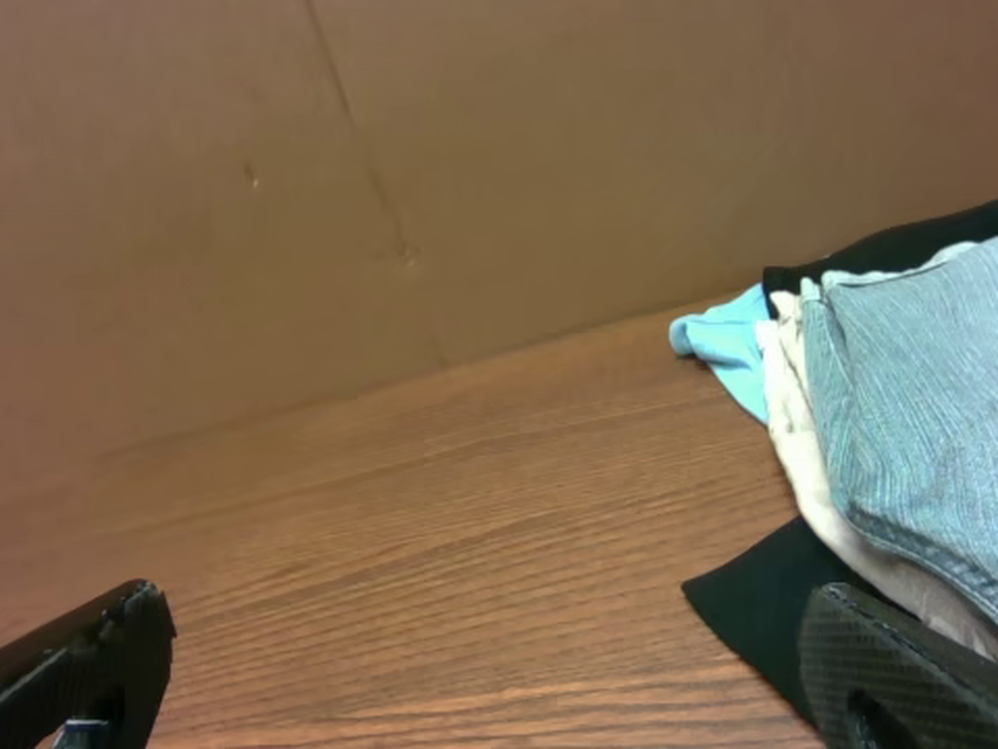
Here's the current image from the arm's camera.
Operator: Point to a sky-blue garment, then give the depth in centimetres.
Robot: <724, 344>, 48.6 cm
Operator: How much more forward travel do the fingers need to be level with the black garment seen at <762, 604>?
Robot: 15.9 cm
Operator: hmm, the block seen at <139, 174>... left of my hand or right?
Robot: No block in view, so I can't say.
